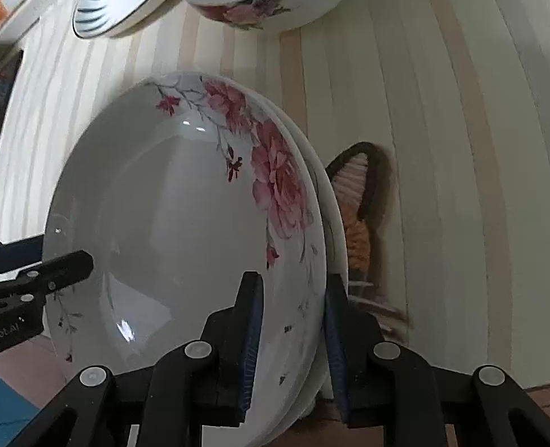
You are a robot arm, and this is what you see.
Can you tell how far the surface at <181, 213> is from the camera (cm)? 17.0 centimeters
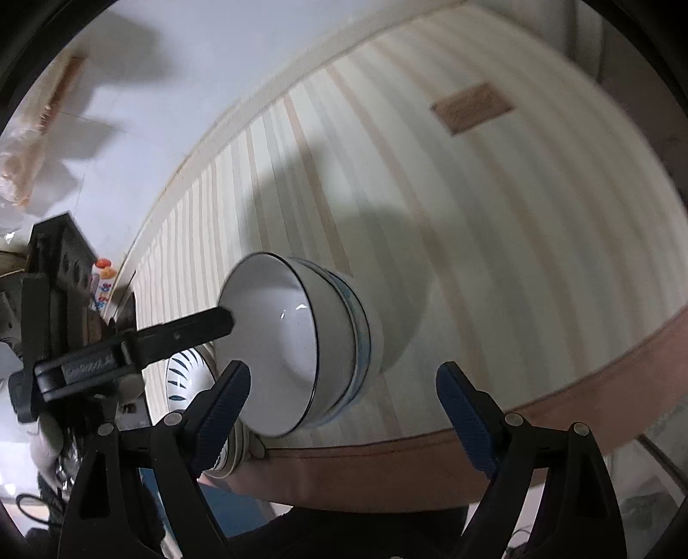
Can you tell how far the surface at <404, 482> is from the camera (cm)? 18.9 centimeters
